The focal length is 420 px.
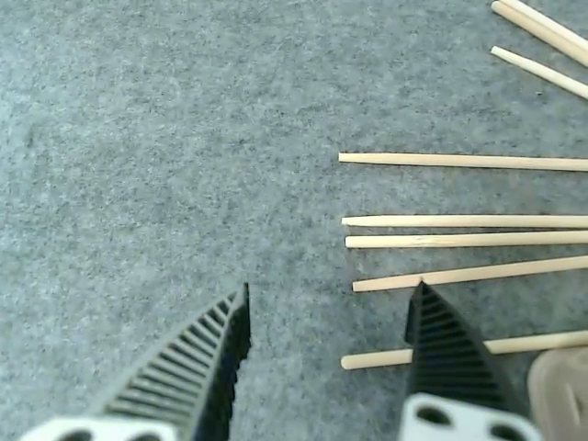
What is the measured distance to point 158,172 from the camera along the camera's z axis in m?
0.190

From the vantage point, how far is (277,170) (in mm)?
188

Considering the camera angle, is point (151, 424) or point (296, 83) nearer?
point (151, 424)

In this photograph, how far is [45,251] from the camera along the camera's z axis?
0.589 ft

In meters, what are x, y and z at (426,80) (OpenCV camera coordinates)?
(0.067, -0.065, 0.199)

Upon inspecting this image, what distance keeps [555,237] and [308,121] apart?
0.117 m

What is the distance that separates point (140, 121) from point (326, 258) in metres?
0.109

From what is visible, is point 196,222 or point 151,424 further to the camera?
point 196,222

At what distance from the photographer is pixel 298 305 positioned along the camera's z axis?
169 mm

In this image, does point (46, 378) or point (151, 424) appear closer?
point (151, 424)

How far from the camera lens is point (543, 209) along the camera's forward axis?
0.591 ft

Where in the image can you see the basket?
(562, 386)

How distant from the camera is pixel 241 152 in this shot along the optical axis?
0.192 metres

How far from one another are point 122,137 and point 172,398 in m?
0.146

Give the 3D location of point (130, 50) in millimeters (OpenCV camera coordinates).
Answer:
(-78, -83, 211)

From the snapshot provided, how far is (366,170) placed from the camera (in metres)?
0.186

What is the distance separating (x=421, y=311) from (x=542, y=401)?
0.087 meters

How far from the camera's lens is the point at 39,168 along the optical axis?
192 mm
